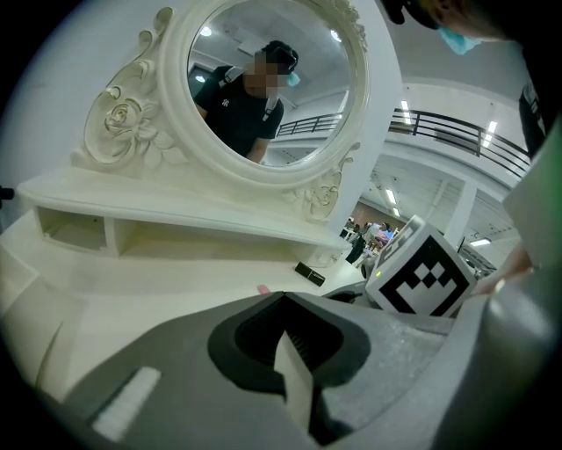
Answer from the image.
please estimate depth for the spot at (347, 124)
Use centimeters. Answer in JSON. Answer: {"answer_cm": 33.3}
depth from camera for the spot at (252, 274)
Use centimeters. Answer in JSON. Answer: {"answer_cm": 23.5}
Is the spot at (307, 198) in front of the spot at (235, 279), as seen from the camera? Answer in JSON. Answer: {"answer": false}
